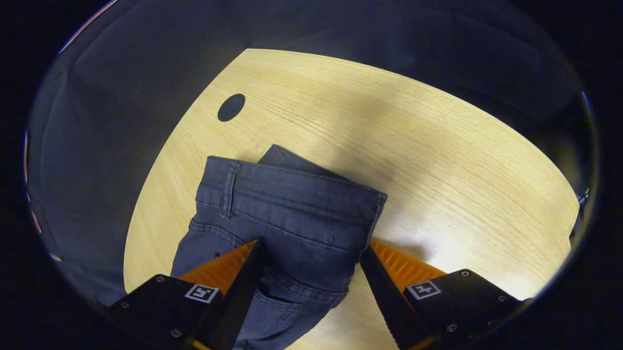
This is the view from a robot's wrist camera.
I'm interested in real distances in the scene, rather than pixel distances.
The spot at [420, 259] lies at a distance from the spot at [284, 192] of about 5 inches.
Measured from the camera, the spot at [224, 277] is 3 inches away.
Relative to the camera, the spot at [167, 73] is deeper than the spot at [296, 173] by 4 inches.
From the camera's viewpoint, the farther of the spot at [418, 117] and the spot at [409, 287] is the spot at [418, 117].
